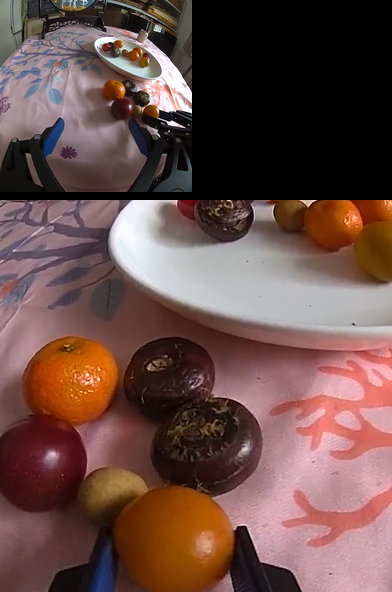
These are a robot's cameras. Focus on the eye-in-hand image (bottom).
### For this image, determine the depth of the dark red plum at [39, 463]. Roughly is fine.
about 13 centimeters

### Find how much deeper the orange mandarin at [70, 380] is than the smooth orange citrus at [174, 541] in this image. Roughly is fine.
about 5 centimeters

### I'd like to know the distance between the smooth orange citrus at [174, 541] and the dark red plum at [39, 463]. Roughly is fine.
about 6 centimeters

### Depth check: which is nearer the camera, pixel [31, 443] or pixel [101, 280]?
pixel [31, 443]

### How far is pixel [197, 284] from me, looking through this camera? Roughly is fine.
about 21 centimeters

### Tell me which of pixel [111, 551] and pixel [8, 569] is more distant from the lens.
pixel [8, 569]

